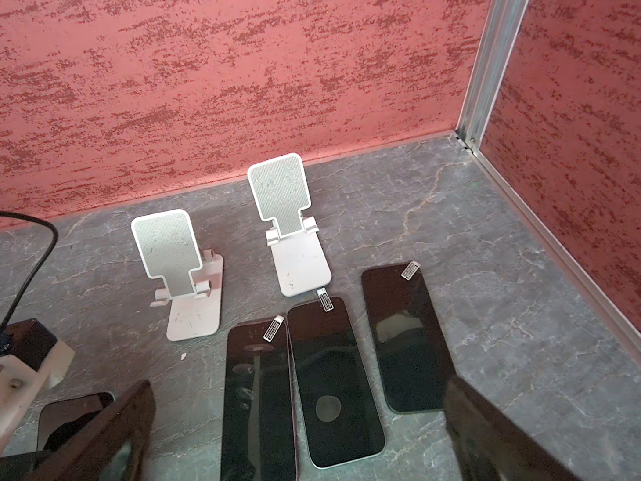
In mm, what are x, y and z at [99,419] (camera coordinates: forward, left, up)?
(73, 57, -43)

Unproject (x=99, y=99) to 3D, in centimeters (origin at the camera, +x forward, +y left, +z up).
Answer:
(39.8, 32.4, 19.2)

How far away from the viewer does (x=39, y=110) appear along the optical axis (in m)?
0.392

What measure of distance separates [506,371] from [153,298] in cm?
41.9

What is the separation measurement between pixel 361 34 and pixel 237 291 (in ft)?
1.232

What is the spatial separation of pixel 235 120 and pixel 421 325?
1.271ft

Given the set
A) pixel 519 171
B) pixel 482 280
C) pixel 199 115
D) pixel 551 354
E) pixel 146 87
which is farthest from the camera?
pixel 519 171

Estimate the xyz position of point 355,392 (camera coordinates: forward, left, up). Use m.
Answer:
(0.301, -0.033, -0.139)

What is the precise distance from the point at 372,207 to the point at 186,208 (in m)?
0.309

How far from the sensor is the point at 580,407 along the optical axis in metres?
0.288

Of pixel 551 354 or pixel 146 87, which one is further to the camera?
pixel 146 87

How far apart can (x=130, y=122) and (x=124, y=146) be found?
0.150 ft

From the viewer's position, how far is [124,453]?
0.261 ft

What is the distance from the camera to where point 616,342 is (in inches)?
12.50

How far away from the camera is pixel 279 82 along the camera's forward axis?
43.9 cm

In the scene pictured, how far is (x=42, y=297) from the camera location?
40.3cm

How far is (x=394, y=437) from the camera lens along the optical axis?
11.21 inches

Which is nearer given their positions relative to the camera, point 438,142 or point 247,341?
point 247,341

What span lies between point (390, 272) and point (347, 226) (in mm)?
94

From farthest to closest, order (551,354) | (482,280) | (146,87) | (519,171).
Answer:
(519,171) > (146,87) > (482,280) > (551,354)

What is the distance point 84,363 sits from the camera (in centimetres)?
34.2

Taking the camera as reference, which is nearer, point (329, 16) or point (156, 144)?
point (329, 16)

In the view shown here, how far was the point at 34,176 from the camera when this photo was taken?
465 millimetres
